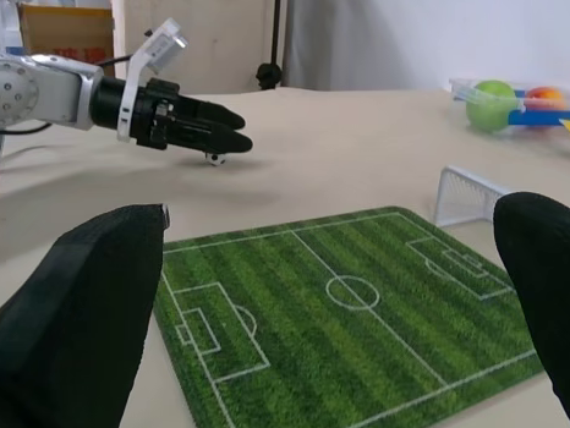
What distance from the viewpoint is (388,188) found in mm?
464

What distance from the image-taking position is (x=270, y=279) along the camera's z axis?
1.024 feet

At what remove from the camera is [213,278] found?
308 millimetres

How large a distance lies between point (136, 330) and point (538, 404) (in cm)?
21.5

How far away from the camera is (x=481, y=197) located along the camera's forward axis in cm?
41.6

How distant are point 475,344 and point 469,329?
0.040ft

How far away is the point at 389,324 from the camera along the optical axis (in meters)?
0.28

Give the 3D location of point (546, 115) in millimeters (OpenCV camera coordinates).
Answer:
(357, -134, 629)

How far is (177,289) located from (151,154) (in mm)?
251

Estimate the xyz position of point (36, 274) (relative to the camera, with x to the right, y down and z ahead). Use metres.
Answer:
(-0.035, 0.008, 0.071)

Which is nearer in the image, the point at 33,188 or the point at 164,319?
the point at 164,319

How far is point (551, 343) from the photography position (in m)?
0.08

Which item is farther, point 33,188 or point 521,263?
point 33,188

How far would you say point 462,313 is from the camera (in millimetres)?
288

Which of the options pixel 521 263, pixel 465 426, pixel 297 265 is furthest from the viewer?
pixel 297 265

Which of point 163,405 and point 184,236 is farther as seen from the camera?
point 184,236

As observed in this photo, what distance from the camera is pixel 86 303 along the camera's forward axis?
0.07m

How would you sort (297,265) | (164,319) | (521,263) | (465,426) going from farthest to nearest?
1. (297,265)
2. (164,319)
3. (465,426)
4. (521,263)

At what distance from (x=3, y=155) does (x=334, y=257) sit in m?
0.35

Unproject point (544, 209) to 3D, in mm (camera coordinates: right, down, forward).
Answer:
(47, -1, 83)

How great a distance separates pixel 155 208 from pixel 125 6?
1.28m

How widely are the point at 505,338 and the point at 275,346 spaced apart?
0.13 m

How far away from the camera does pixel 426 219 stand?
0.41m
